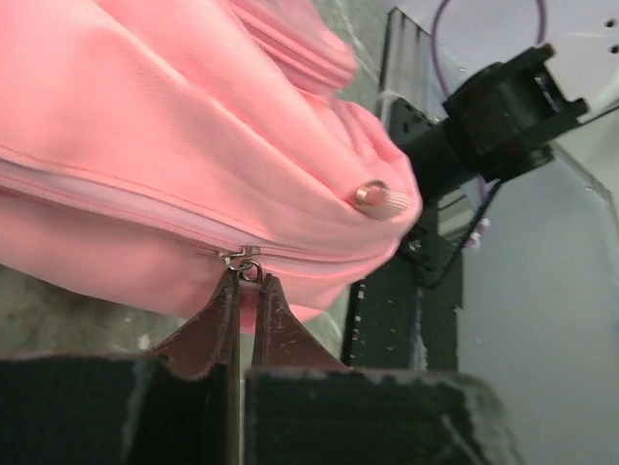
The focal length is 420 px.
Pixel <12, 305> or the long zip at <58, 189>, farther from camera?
That would be pixel <12, 305>.
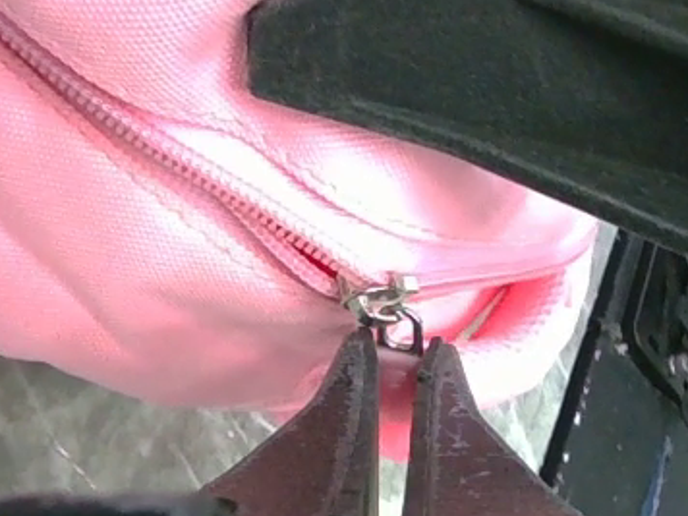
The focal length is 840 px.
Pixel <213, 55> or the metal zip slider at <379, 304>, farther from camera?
That would be the metal zip slider at <379, 304>.
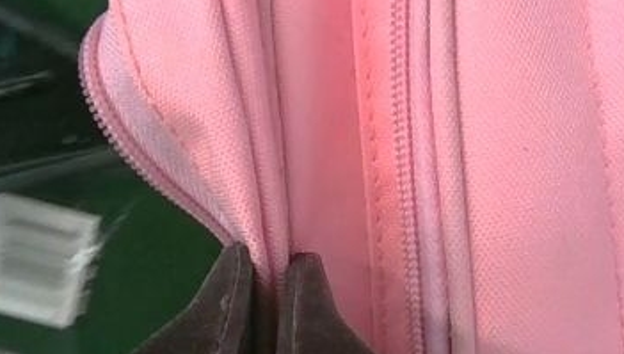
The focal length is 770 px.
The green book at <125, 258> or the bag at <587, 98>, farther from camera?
That would be the green book.
